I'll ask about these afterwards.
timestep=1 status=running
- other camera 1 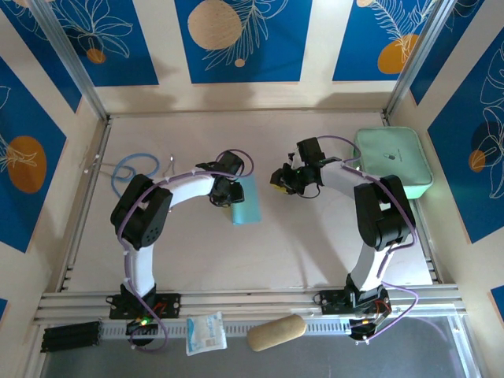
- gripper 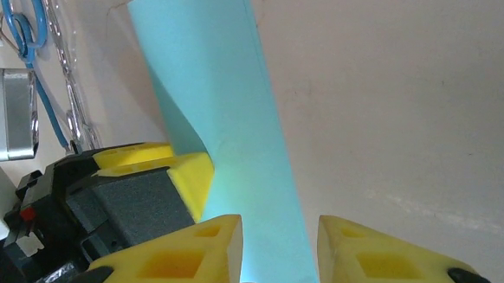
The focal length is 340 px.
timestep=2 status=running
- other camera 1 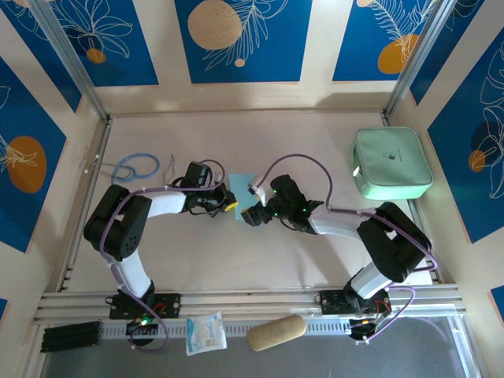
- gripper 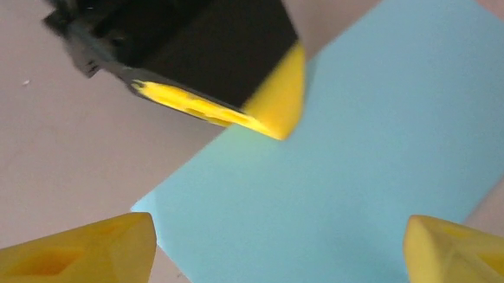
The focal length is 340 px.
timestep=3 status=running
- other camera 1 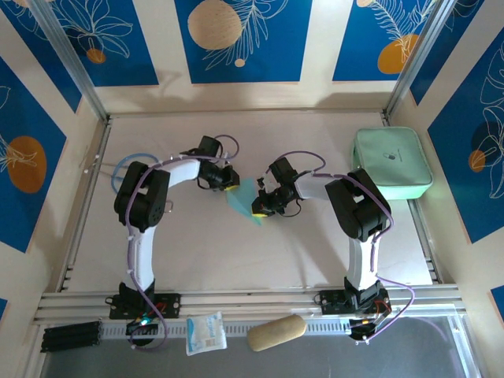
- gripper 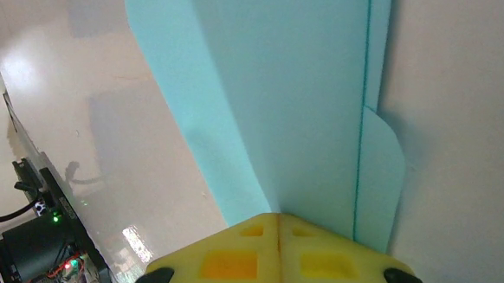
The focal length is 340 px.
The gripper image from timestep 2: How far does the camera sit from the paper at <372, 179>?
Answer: 16.5 centimetres.
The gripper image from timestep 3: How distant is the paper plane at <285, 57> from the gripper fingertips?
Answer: 4.9 centimetres.
